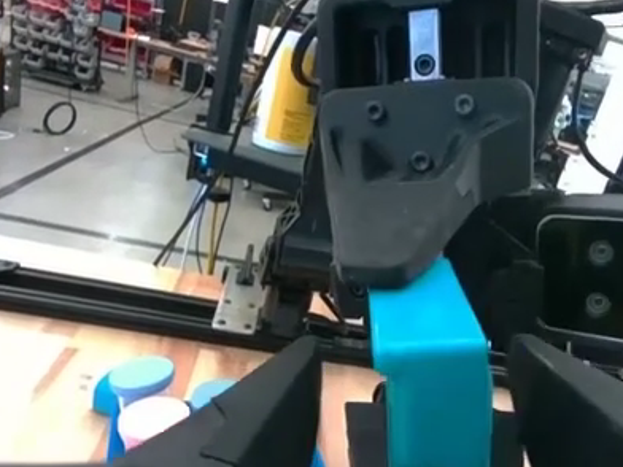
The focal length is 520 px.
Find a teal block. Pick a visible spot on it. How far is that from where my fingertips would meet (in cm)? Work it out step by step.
Where the fingertips would meet: at (419, 355), depth ≈ 11.0 cm
Teal block: at (426, 391), depth ≈ 8.2 cm
Forward = object depth - fingertip depth = 8.2 - 11.0 = -2.8 cm
Right of the fingertips ≈ -0.1 cm
Down from the fingertips ≈ 0.1 cm
Straight-line distance = √(forward² + right² + down²) = √((-2.8)² + (-0.1)² + 0.1²) = 2.8 cm
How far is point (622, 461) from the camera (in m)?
0.07
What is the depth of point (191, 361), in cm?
56.1
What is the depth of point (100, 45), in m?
4.63
